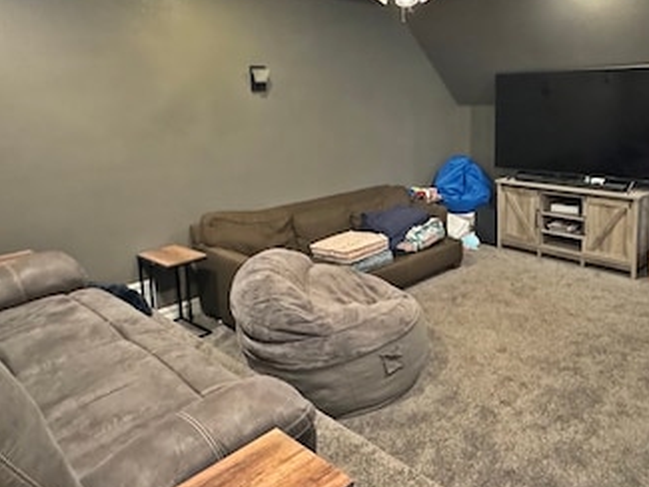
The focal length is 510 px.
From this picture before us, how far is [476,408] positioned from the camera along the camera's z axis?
2750 mm

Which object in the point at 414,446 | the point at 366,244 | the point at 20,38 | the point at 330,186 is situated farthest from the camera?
the point at 330,186

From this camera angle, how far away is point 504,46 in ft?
15.0

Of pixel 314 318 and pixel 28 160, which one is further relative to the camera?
pixel 28 160

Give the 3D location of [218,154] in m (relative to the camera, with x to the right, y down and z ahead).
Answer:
(-0.79, -0.73, 4.19)

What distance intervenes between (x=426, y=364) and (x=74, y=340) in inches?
71.3

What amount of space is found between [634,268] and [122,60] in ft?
14.3

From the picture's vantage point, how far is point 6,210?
11.4 feet

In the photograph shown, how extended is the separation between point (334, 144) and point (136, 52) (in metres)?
1.84

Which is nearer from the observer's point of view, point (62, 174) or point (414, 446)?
point (414, 446)

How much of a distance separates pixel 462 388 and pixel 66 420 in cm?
187

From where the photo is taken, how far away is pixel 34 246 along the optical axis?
361 centimetres

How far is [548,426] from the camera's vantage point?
8.38ft

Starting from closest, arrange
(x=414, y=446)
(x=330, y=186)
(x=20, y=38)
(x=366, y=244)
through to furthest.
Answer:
1. (x=414, y=446)
2. (x=20, y=38)
3. (x=366, y=244)
4. (x=330, y=186)

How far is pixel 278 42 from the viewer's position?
425 cm

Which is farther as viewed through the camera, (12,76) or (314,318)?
(12,76)

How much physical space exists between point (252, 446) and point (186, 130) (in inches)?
116

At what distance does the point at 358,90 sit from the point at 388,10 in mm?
869

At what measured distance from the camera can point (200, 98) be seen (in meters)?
4.01

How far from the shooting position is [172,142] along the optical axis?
3.97 metres

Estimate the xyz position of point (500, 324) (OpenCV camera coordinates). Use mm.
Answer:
(1270, 558, 3613)

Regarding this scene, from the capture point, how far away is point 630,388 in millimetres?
2750

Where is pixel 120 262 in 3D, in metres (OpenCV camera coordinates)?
(-1.35, 0.08, 3.93)
